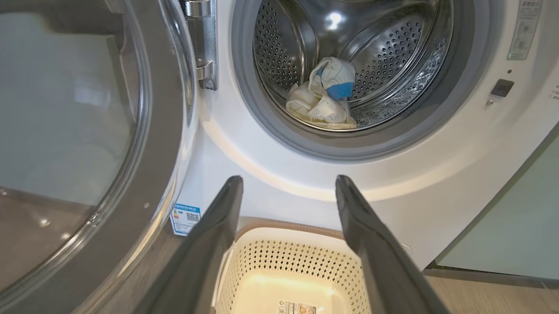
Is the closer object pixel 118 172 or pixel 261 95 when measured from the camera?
pixel 118 172

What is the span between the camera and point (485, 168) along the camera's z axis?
13.95 inches

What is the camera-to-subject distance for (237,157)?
0.411 meters

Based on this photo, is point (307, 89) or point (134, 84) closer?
point (134, 84)

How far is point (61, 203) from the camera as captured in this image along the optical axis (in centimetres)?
22.4

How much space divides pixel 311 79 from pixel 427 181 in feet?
0.943

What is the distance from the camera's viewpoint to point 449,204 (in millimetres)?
409

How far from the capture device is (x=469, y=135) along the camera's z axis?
341mm

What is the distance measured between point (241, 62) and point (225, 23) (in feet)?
0.166

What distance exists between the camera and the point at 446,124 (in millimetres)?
339

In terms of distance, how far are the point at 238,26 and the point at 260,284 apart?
1.656 ft

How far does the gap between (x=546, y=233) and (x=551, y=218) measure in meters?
0.050

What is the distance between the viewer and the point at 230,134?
0.395 metres

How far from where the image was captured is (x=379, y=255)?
0.219ft

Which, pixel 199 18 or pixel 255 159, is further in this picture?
pixel 255 159

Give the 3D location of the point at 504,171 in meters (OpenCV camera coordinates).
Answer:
(0.350, 0.024, 0.353)

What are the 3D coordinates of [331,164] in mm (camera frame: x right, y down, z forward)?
(89, 13, 413)

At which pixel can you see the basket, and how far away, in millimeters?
[291, 260], 540 millimeters

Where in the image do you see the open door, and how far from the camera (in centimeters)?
[73,123], 21.0 centimeters
